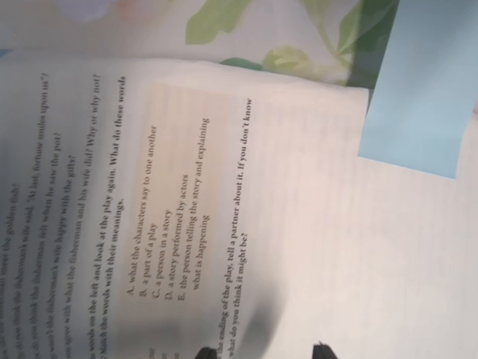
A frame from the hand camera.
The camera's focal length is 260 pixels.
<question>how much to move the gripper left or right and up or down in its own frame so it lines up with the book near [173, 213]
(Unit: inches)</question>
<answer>left by 1.8 inches / up by 0.9 inches</answer>
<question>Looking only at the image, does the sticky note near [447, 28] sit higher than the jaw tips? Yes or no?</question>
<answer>yes</answer>
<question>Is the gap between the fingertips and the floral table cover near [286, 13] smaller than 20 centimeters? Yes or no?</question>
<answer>yes</answer>
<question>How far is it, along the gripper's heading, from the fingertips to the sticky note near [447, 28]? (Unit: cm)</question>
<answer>about 7.5 centimeters</answer>
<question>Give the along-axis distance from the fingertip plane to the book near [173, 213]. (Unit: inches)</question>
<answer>about 1.8 inches</answer>
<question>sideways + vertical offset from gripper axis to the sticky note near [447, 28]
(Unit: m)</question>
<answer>right by 0.082 meters / up by 0.096 meters</answer>
